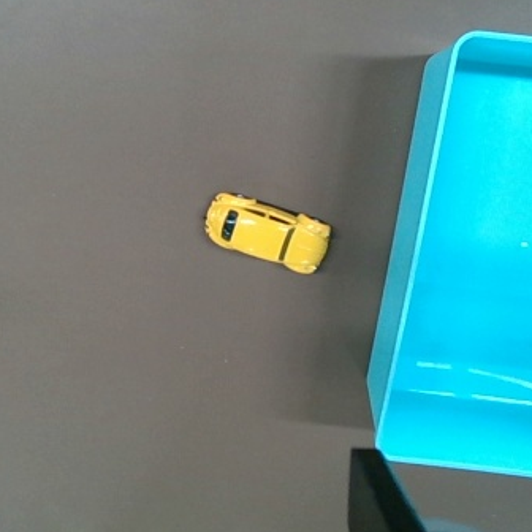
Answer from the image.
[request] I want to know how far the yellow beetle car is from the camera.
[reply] The yellow beetle car sits 50.4 centimetres from the camera.
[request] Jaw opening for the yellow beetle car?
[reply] The yellow beetle car is roughly 4.3 centimetres across.
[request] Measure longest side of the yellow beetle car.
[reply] Measured along its longest side, the yellow beetle car is about 10.3 centimetres.
